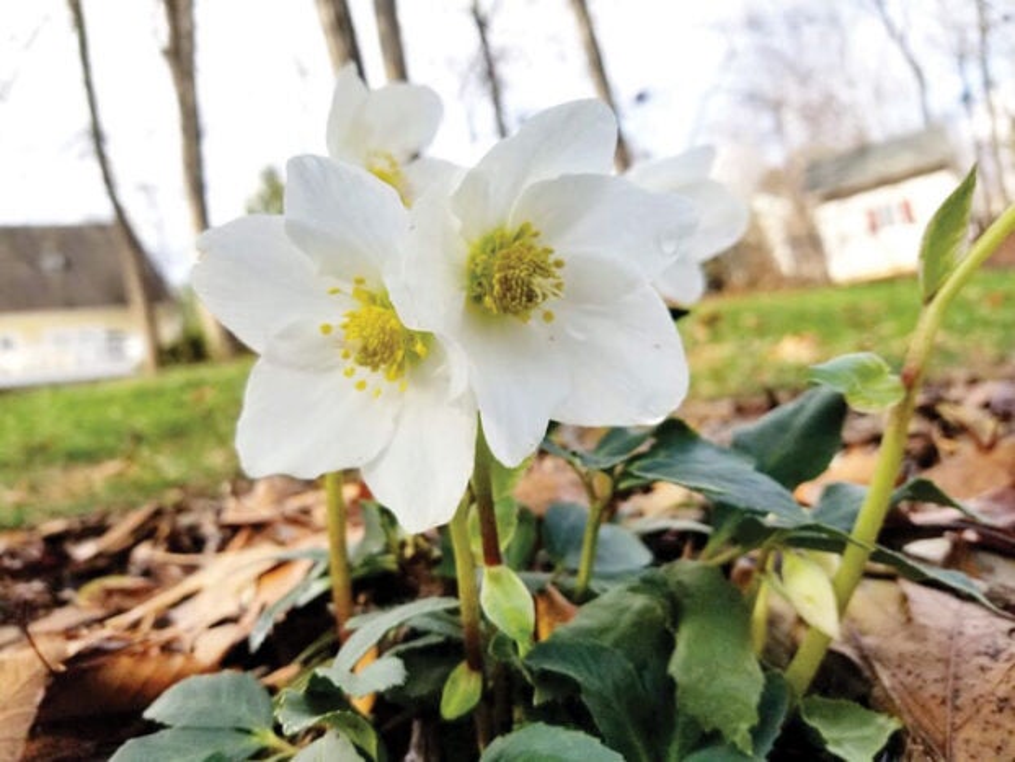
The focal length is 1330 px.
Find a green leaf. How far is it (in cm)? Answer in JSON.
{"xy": [715, 653], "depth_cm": 27.7}
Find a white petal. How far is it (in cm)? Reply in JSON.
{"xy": [607, 221], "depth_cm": 26.5}
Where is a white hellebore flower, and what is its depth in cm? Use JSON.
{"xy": [340, 346], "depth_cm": 27.5}
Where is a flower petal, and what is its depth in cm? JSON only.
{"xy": [426, 454], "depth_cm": 26.4}
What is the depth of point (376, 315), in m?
0.271
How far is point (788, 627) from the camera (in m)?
0.325
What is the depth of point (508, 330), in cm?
26.6
